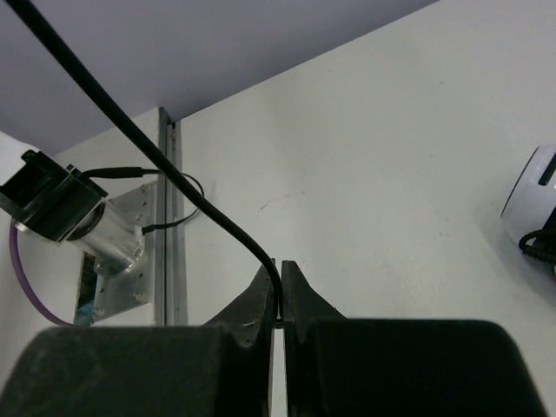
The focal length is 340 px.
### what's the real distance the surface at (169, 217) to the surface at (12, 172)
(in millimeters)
191

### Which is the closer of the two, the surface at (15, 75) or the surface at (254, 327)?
surface at (254, 327)

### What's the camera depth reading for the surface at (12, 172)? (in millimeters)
335

